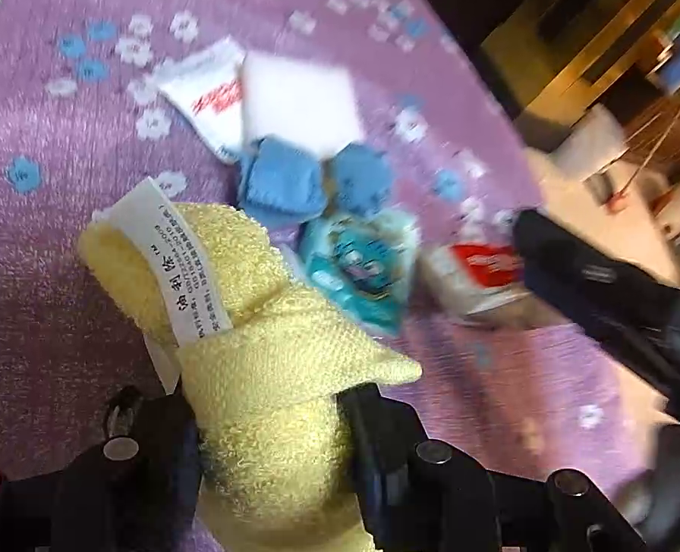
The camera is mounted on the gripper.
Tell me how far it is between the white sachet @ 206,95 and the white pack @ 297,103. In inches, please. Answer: 2.0 in
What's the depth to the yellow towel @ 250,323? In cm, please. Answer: 10.2 cm
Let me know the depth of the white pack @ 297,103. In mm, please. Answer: 249 mm
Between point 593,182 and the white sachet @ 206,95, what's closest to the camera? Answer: The white sachet @ 206,95
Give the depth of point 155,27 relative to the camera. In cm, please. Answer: 25.3 cm
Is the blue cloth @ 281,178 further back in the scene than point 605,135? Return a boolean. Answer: False
